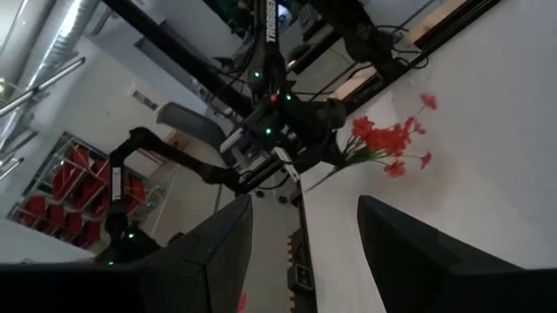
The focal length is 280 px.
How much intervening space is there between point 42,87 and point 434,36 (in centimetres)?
572.9

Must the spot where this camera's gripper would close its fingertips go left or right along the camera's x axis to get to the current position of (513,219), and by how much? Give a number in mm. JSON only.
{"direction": "right", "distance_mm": 305}

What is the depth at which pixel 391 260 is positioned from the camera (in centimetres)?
8.1

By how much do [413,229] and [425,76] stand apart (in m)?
0.707

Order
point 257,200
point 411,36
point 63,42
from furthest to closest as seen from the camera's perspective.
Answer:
point 63,42
point 257,200
point 411,36

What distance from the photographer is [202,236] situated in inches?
2.76

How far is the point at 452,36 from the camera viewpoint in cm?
68.4

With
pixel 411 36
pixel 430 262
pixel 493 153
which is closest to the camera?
pixel 430 262

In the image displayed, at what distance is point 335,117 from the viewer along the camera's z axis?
55.7cm

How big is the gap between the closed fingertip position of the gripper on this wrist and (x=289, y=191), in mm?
693

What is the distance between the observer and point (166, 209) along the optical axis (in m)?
4.197

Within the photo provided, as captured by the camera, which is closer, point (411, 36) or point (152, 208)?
point (411, 36)

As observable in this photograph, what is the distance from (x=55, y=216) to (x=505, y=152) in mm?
5728

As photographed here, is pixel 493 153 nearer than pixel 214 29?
Yes

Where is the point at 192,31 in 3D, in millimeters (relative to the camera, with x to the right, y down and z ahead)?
(-1569, -2251, 5013)

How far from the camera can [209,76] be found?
725 millimetres

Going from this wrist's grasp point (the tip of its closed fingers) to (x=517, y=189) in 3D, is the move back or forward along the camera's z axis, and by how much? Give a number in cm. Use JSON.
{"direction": "forward", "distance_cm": 28.7}

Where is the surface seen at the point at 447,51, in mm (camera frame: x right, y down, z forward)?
(397, -252, 666)

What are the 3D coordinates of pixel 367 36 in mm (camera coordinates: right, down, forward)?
(208, -289, 672)

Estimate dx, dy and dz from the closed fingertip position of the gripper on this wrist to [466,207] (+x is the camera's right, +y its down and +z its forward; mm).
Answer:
(277, 58, 323)

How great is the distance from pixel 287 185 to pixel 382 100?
0.349 m

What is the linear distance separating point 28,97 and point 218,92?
17.409 feet

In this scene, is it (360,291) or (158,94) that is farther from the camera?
(158,94)

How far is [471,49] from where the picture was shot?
0.616 meters

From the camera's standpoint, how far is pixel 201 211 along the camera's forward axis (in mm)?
3238

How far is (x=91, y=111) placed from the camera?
498.4 centimetres

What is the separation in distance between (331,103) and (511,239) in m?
0.357
